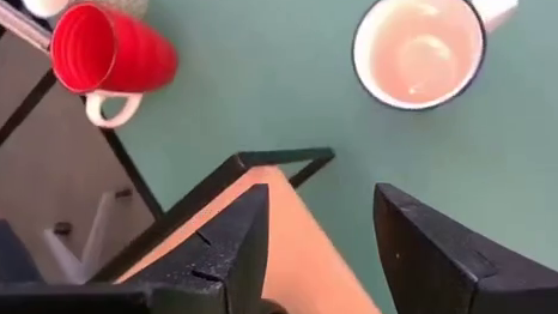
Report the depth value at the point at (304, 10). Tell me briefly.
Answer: Approximately 38.7 centimetres.
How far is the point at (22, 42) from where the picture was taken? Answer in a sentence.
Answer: It's roughly 184.5 centimetres from the lens.
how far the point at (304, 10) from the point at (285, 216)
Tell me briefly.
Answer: approx 23.1 centimetres
